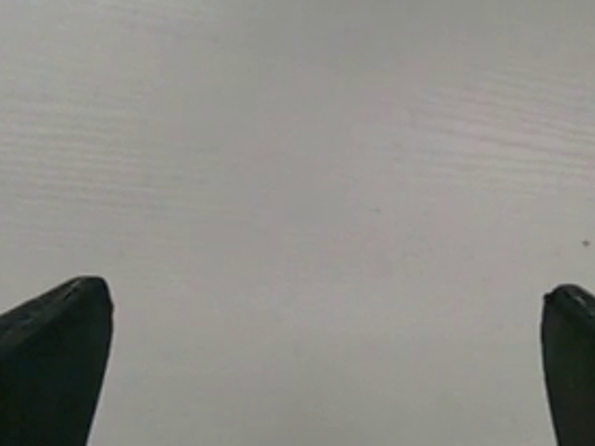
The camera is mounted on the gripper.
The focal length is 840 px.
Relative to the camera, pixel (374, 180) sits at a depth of 14.8in.
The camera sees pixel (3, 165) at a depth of 13.8in.
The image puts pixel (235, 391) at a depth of 14.8in.
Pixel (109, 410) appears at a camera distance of 14.5in.
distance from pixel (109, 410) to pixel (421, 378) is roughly 5.5in
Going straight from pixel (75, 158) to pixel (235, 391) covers 4.8in.
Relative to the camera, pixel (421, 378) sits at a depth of 15.3in.
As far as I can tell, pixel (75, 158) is 13.9in from the camera.
